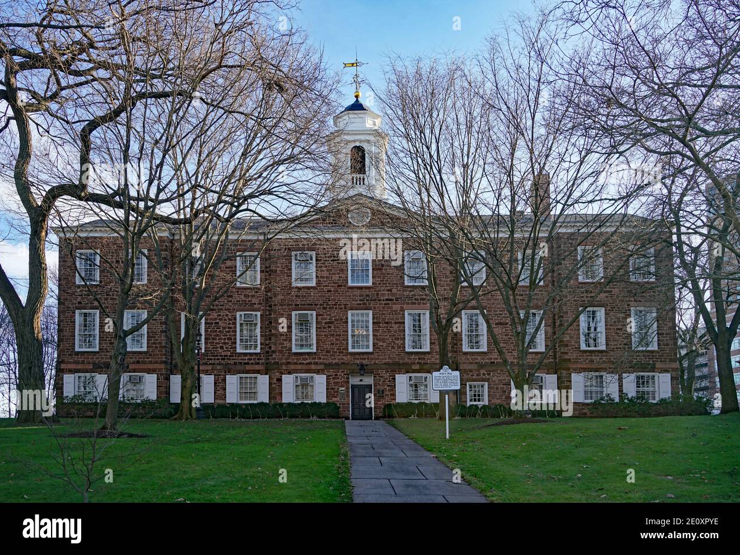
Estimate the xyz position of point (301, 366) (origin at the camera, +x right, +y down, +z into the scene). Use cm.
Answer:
(-342, 441, 3660)

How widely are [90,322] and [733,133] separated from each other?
3188 cm

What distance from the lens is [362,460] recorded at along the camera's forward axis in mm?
16328

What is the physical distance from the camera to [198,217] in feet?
73.4

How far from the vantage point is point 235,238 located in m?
36.8

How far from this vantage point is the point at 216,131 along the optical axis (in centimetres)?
2046

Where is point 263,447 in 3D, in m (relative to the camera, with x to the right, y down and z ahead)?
(-2.58, 4.09, 17.74)

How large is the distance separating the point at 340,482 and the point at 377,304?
24.3m

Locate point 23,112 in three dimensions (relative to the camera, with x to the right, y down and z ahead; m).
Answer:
(-9.28, -4.43, 19.73)

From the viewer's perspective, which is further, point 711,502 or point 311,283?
point 311,283

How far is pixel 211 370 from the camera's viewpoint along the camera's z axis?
36.6 m

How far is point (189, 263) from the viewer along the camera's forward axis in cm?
2571

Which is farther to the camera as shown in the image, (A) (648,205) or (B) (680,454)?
(A) (648,205)

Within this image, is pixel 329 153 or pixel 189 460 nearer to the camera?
pixel 189 460

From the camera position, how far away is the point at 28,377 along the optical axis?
834 inches

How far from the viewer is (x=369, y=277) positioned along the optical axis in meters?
36.9

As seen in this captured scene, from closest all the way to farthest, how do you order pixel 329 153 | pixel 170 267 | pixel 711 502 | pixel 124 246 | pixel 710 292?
pixel 711 502 → pixel 124 246 → pixel 329 153 → pixel 710 292 → pixel 170 267

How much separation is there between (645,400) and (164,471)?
2822 centimetres

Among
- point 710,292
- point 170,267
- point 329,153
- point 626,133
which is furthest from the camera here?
point 170,267

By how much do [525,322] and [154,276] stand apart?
20.4 metres

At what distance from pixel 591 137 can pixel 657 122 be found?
4.22ft

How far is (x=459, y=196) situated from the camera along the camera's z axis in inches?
940

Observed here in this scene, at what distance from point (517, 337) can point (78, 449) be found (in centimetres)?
1329
